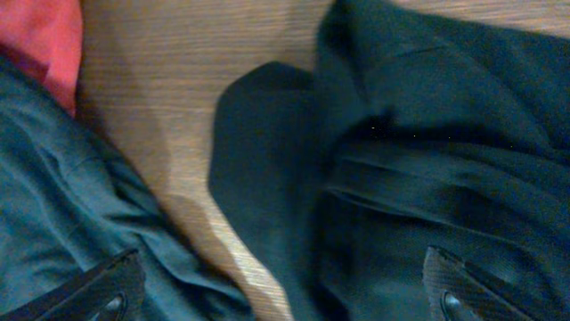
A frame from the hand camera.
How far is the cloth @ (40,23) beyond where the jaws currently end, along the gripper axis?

158mm from the fingertips.

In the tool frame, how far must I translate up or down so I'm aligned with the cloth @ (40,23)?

Shift 70mm up.

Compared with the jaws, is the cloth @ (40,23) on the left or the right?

Pretty sure it's left.

